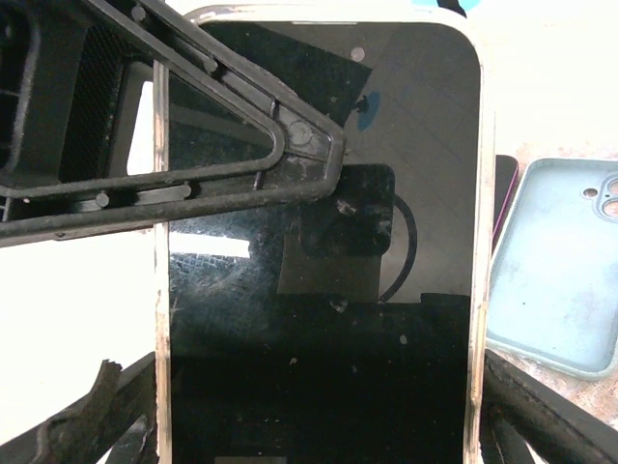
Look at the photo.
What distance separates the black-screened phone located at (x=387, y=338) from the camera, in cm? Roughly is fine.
Close to 9 centimeters.
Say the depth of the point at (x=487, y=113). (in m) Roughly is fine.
Maybe 0.08 meters.
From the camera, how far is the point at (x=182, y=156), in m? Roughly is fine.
Around 0.08 meters.
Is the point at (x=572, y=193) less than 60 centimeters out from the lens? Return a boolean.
True
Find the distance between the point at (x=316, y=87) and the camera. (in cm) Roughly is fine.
8 centimeters or so.
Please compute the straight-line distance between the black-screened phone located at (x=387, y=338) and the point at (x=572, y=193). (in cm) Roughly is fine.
roughly 25 centimeters
